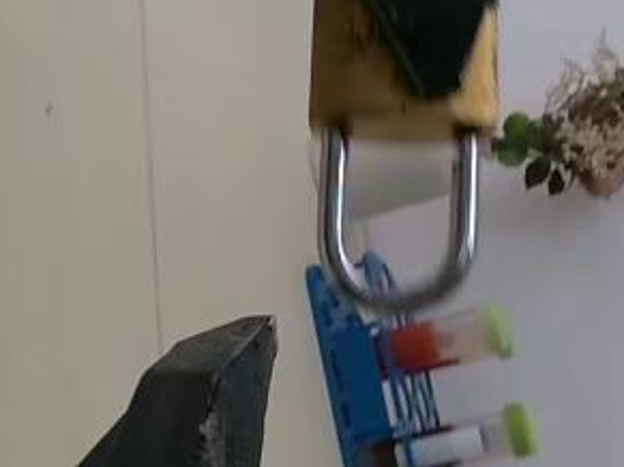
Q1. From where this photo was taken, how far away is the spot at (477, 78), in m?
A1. 0.108

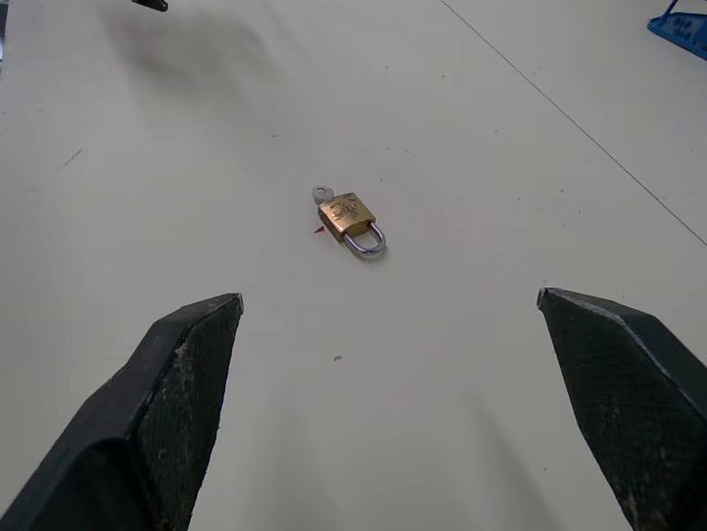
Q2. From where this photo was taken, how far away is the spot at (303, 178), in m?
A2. 0.253

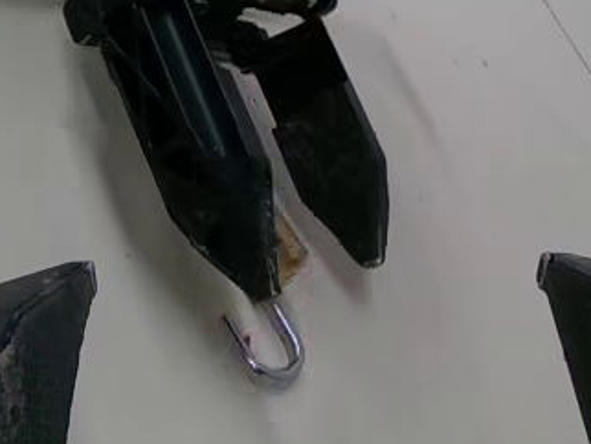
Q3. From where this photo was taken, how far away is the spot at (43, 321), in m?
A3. 0.081

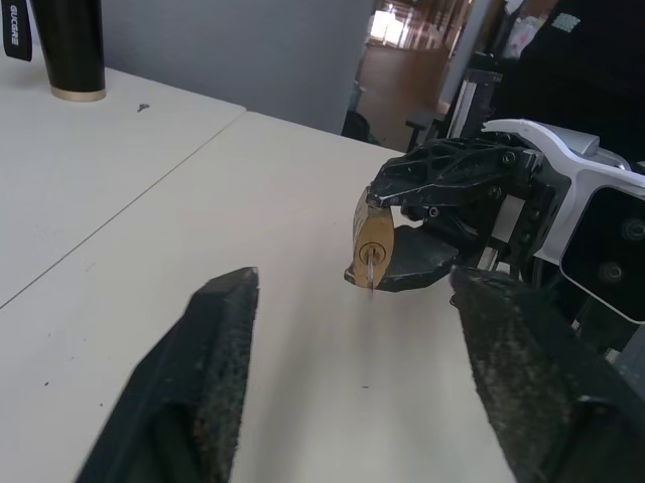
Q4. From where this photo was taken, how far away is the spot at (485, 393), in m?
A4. 0.080

